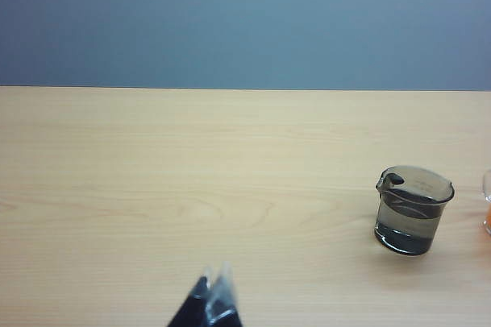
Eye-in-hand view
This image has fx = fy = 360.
The separation between the fingertips and the cup @ (x=415, y=193) measures 278 mm.
